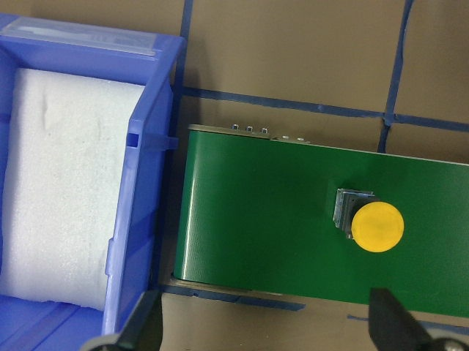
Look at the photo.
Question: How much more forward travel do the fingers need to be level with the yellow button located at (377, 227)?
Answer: 10.4 cm.

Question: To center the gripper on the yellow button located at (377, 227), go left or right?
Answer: Right.

